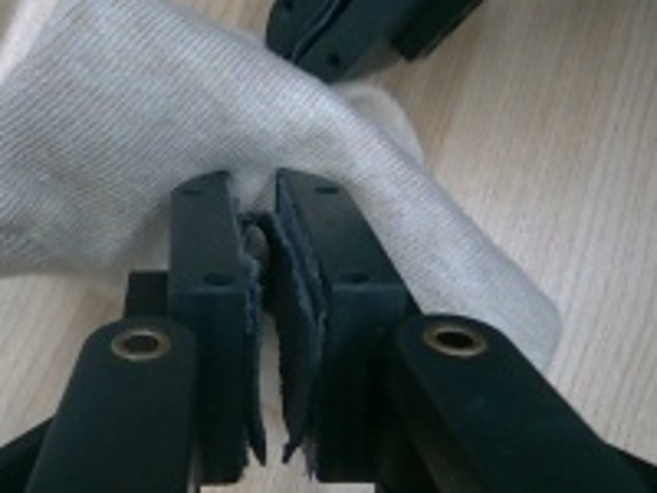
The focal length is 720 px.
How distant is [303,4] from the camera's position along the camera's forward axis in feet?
0.418

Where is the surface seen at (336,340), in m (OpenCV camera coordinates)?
(0.001, 0.010, 0.076)

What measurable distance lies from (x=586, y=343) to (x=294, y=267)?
8.8cm

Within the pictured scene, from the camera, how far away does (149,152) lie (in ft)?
0.303

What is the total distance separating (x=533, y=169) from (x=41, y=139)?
10.5cm

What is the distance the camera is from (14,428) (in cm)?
12.6

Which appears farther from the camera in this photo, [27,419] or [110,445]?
[27,419]

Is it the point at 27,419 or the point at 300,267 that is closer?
the point at 300,267

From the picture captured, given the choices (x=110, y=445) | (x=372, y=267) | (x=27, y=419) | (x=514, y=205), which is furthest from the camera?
(x=514, y=205)

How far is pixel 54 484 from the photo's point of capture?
0.053m

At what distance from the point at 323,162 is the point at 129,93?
26 mm

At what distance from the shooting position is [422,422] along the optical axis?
66mm

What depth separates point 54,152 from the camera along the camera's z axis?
0.091 meters

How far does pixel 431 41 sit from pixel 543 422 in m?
0.081

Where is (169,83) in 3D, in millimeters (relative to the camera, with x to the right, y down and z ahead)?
(-20, -20, 88)

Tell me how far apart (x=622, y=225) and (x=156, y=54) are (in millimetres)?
111

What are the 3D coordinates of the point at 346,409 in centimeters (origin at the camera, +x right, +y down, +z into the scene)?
(0.2, 1.8, 7.9)

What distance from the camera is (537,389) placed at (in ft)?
0.223

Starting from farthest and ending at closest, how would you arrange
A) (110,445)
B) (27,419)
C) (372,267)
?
(27,419) → (372,267) → (110,445)

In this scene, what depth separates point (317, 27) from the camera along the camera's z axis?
0.127 meters

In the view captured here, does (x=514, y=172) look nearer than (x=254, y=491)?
No

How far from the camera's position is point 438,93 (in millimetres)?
157

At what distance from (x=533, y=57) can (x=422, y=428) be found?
4.62 inches
